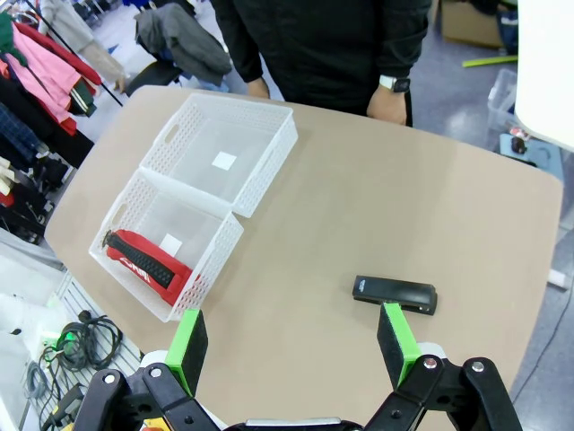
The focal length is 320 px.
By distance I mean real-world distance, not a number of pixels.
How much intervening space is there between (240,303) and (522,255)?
45.7 centimetres

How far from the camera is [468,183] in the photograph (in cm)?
47.5

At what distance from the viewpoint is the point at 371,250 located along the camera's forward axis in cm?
48.9

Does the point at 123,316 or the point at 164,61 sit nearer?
the point at 123,316

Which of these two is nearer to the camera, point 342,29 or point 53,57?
point 342,29

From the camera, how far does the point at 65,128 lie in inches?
62.81

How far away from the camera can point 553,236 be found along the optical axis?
1.274 feet

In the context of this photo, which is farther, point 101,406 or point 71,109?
point 71,109

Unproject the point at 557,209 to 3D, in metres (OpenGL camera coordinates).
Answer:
(0.440, 0.021, -0.400)

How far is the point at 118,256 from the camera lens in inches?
21.99

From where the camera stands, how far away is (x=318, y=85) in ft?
2.25

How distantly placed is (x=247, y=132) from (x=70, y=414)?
90.2 centimetres

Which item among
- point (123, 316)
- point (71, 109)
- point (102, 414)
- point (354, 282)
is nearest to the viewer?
point (102, 414)

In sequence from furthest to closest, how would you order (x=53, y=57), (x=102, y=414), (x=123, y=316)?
(x=53, y=57) → (x=123, y=316) → (x=102, y=414)

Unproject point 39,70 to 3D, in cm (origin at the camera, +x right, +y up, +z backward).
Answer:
(-142.2, 87.1, -133.2)

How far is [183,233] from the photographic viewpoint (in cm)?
62.6

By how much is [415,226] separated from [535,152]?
32.66 inches

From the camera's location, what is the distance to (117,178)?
2.593 feet

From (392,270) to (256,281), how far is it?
219 mm

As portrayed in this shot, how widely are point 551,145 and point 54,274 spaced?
107.55 inches

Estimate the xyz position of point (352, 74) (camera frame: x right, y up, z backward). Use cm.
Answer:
(13.6, 30.9, -62.9)

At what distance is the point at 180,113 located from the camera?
0.69 m

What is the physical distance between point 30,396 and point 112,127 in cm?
96.2
